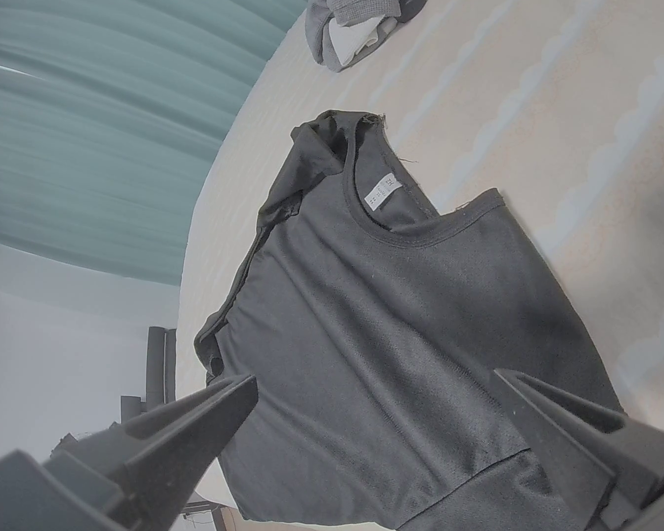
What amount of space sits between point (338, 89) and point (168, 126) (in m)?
1.558

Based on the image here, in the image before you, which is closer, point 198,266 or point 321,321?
point 321,321

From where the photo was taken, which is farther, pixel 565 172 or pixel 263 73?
pixel 263 73

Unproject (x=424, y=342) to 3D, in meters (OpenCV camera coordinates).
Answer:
(0.056, 0.048, 0.148)

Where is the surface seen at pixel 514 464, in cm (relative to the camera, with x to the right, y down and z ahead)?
(8.6, 10.1, 8.8)

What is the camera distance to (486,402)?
0.111 meters

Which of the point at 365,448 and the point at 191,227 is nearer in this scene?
the point at 365,448

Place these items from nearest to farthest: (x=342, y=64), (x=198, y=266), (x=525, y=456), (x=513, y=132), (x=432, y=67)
(x=525, y=456), (x=513, y=132), (x=432, y=67), (x=342, y=64), (x=198, y=266)

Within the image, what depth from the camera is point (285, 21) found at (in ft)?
3.336

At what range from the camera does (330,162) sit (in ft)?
0.813

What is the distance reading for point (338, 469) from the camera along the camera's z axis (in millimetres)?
179

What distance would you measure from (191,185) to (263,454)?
187.6 cm

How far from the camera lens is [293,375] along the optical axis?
0.847ft

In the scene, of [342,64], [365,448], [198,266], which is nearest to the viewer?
[365,448]

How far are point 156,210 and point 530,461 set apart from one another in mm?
2292

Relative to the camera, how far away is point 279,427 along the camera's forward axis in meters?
0.261

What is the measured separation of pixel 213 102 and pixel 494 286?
1723mm

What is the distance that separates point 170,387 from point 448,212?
98.23 inches

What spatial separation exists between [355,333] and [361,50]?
1.157 ft

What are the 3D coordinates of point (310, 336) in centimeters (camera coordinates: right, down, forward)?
(-2.2, 6.8, 24.6)

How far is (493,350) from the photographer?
11.3cm

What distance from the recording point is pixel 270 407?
0.283 m

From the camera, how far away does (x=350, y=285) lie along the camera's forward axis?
21.3 centimetres
